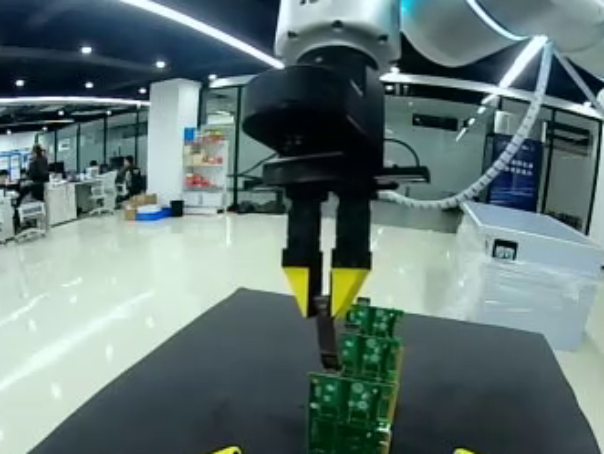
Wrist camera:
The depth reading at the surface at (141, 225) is 18.8 feet.
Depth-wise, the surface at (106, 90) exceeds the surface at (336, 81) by 18.9 feet.
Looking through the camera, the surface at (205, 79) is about 20.0 feet away.
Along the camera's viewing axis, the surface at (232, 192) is 20.5 feet out.
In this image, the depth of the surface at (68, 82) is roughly 17.1 feet.
